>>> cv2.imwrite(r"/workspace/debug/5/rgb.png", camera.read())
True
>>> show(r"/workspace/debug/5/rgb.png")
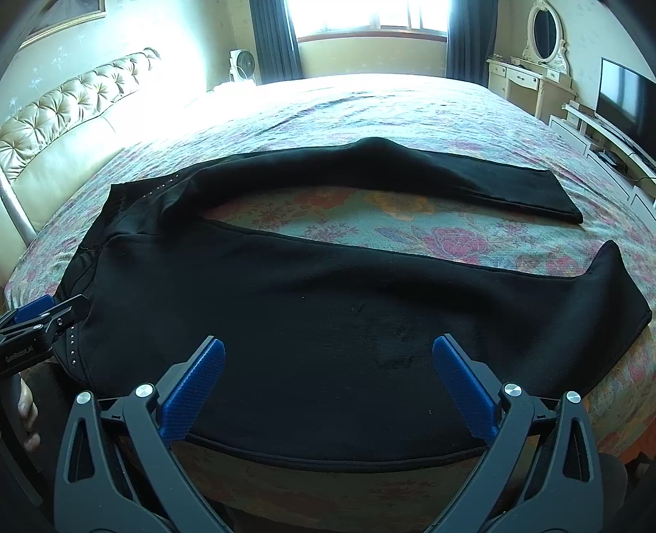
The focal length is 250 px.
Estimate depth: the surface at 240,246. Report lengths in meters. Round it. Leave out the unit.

0.25

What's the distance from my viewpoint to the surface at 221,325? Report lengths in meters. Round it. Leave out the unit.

0.19

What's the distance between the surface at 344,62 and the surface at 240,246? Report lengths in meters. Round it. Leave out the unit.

3.03

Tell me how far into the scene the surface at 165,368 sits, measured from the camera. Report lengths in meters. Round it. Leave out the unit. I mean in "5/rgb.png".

0.17

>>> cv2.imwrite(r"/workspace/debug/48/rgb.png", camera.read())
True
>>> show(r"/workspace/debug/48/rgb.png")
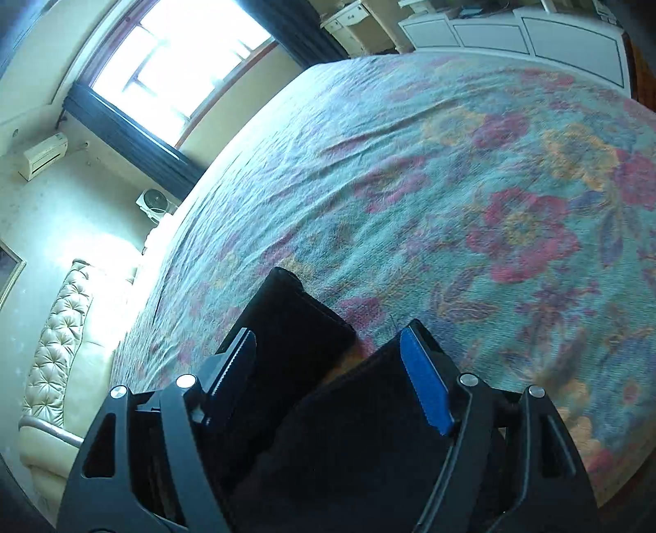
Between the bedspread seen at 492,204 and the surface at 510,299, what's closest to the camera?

surface at 510,299

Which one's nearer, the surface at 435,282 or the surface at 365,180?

surface at 435,282

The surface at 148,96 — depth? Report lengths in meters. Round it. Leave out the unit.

1.92

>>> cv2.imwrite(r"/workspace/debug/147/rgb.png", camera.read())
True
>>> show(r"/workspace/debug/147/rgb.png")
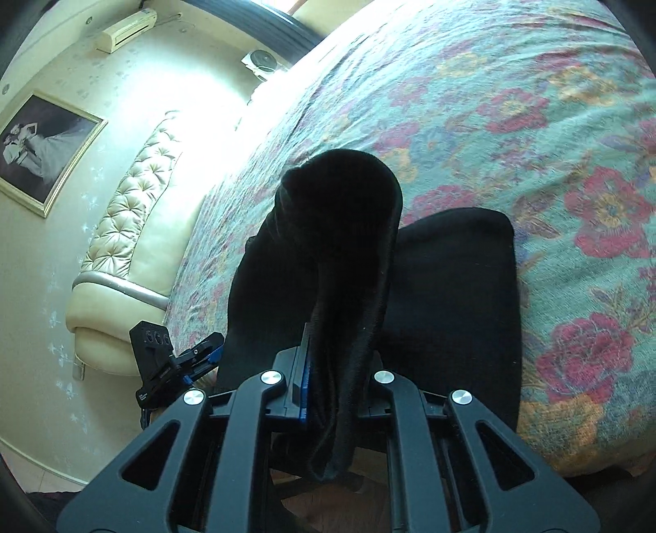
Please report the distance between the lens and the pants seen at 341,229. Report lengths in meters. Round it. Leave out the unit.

0.11

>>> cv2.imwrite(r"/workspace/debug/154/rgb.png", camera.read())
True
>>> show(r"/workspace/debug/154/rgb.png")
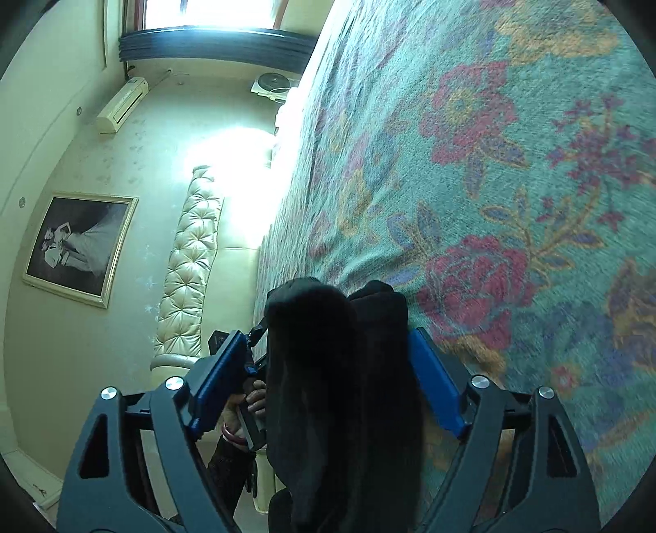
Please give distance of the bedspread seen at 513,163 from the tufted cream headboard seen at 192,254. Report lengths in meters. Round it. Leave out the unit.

1.47

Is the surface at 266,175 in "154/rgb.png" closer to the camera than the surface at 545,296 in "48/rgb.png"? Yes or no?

no

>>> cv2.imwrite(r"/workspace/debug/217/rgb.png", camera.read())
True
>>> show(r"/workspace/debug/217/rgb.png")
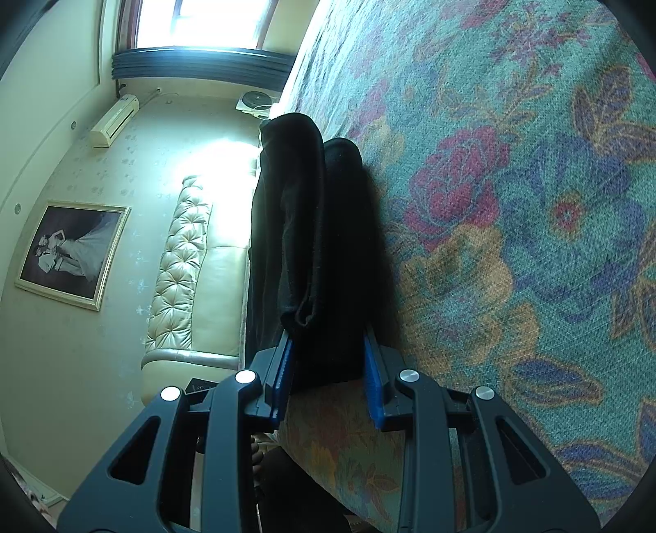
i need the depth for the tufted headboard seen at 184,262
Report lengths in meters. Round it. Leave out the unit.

1.29

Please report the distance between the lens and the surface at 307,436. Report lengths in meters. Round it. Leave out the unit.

0.23

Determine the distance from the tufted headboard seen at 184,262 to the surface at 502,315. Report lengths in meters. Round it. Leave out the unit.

1.50

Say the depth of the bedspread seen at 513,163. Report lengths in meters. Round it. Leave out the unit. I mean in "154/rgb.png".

0.08

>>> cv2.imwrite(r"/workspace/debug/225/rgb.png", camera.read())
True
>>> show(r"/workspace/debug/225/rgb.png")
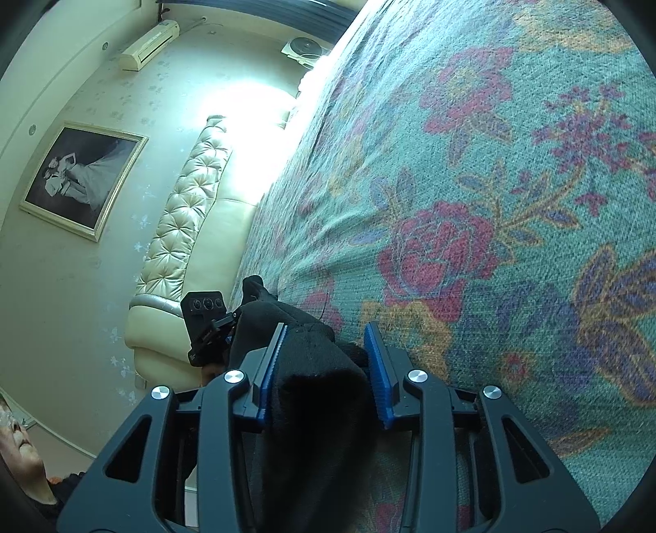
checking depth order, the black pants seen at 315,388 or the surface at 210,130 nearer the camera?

black pants seen at 315,388

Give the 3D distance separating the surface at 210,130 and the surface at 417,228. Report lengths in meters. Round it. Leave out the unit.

1.72

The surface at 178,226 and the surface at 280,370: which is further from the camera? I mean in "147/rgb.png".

surface at 178,226

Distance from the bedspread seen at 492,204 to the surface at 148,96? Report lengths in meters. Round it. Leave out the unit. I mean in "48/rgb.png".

3.49

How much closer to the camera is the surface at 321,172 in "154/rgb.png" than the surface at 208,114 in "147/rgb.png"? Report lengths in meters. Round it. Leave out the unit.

1.05

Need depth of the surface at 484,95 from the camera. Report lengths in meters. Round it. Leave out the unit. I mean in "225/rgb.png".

0.09

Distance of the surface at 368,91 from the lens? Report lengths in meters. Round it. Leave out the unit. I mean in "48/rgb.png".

0.40

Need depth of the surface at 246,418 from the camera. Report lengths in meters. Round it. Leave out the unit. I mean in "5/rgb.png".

0.14

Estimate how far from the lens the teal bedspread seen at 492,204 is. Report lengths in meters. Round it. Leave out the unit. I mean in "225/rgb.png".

0.08

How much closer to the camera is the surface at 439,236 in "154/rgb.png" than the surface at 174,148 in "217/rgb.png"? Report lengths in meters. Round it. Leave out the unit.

1.76

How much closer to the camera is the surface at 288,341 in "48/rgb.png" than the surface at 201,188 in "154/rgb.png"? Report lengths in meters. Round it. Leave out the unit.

1.28

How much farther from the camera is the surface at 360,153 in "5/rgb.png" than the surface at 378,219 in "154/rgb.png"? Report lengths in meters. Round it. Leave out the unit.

0.10

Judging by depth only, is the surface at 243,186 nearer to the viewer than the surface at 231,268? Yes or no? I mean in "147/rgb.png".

no

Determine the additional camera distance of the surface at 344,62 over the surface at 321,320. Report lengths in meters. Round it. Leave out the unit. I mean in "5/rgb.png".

2.03

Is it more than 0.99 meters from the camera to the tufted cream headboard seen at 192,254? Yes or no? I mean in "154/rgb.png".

yes

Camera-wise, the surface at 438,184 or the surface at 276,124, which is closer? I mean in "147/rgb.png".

surface at 438,184

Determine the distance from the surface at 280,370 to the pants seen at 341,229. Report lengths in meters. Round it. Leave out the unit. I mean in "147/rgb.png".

0.06

